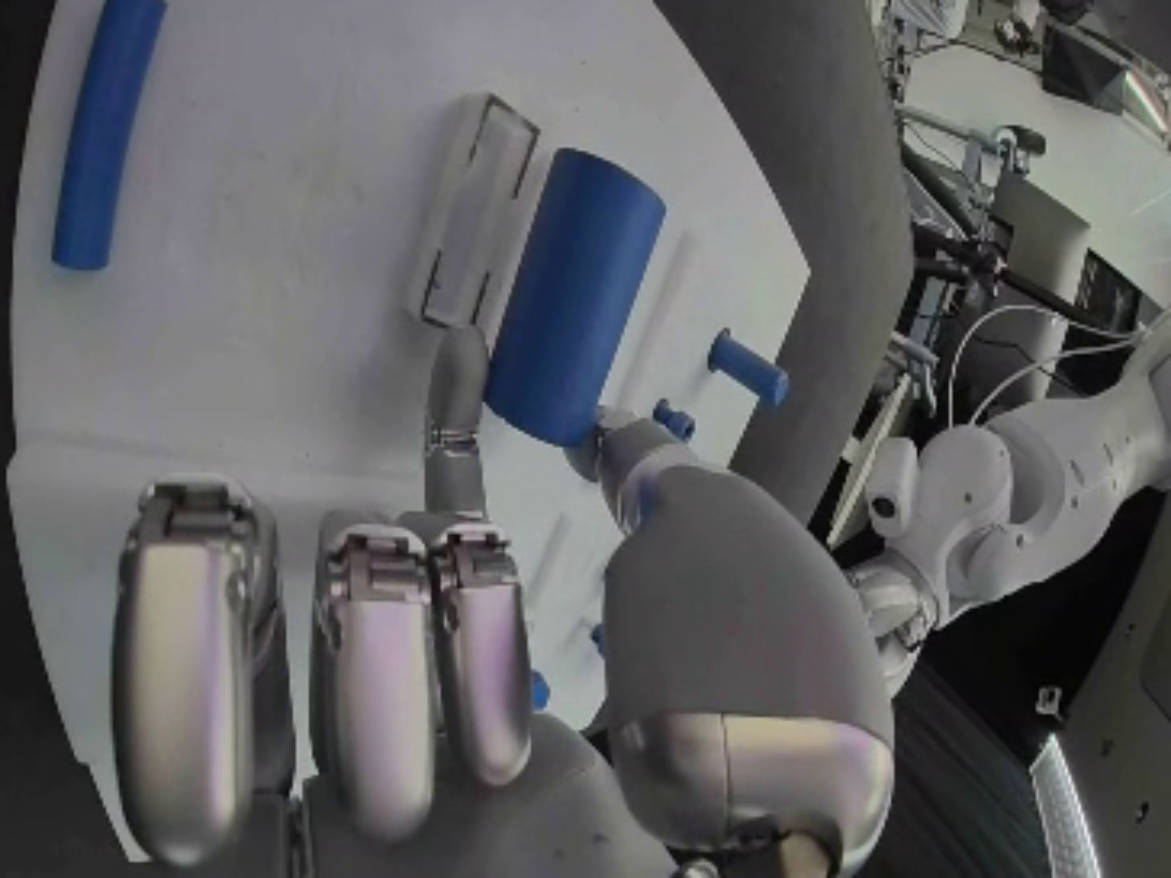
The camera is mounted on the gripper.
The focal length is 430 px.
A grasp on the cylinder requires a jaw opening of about 3.1 cm.
